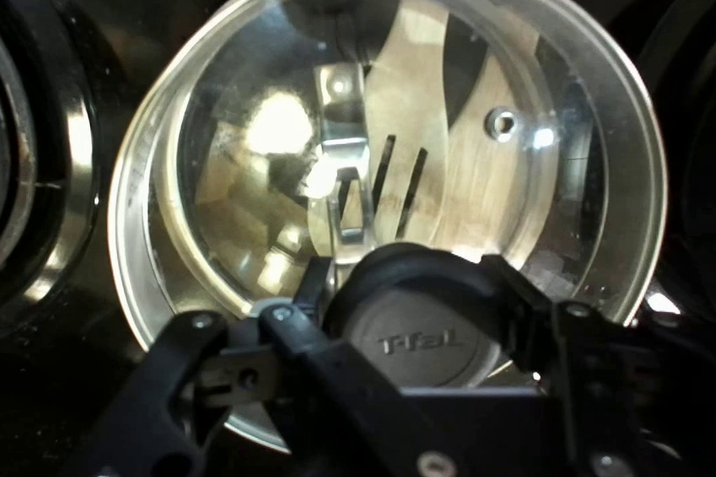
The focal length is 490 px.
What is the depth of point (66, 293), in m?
0.252
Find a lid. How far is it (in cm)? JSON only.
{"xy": [456, 144], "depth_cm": 21.1}
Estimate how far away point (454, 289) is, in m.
0.140
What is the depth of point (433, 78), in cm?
20.1
